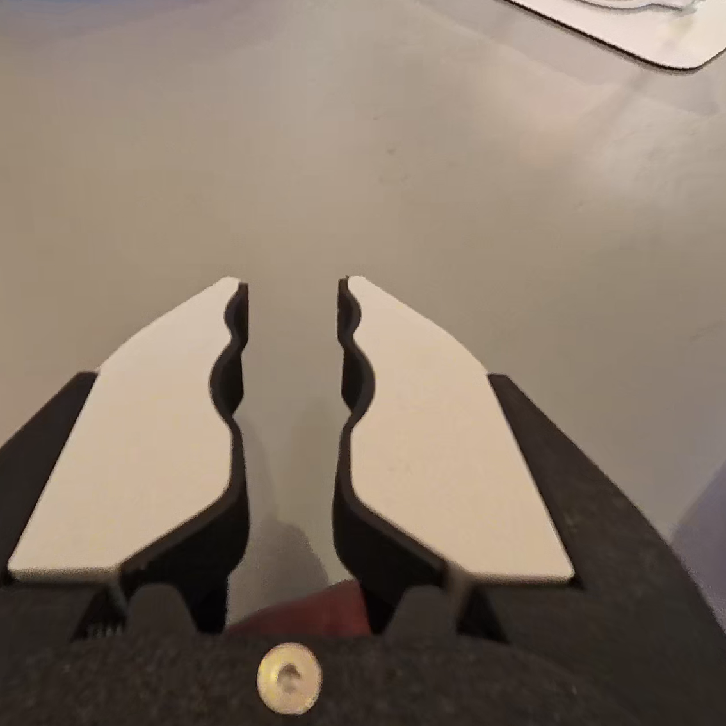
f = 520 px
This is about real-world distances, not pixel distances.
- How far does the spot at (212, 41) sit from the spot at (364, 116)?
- 5in
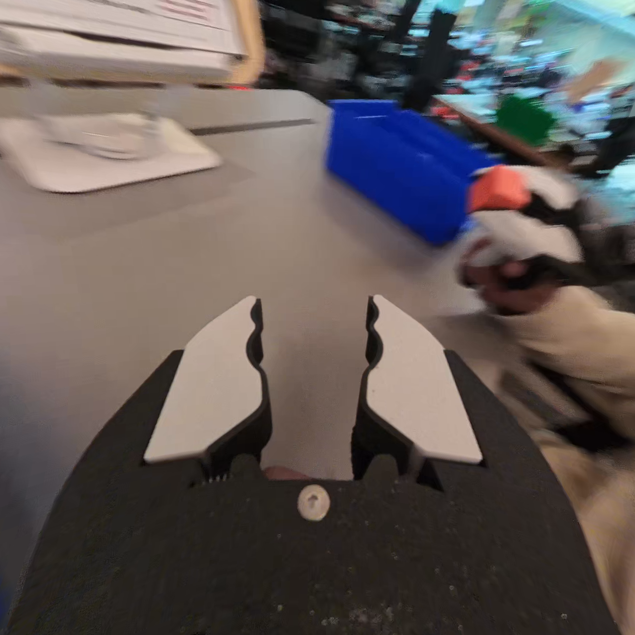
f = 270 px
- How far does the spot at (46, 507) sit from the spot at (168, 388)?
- 7in
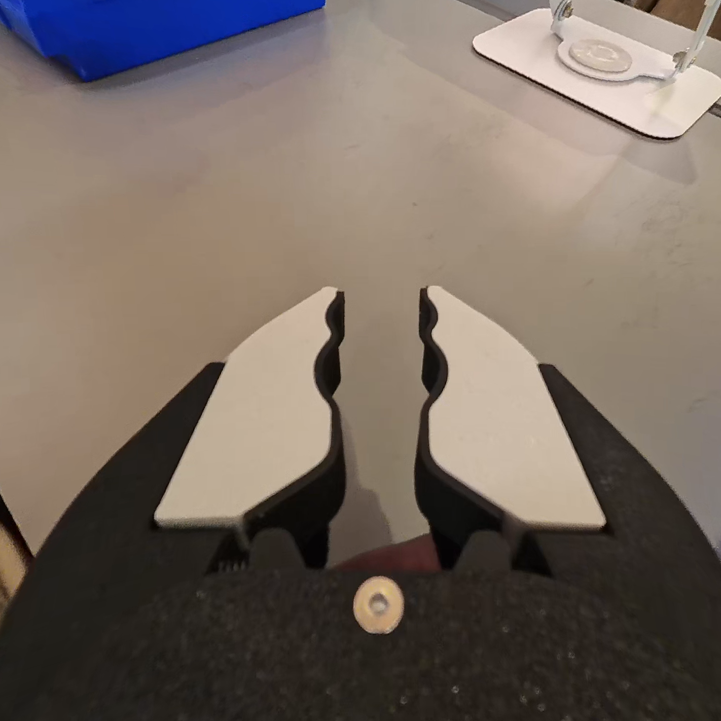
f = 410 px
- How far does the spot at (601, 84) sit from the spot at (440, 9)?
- 8in
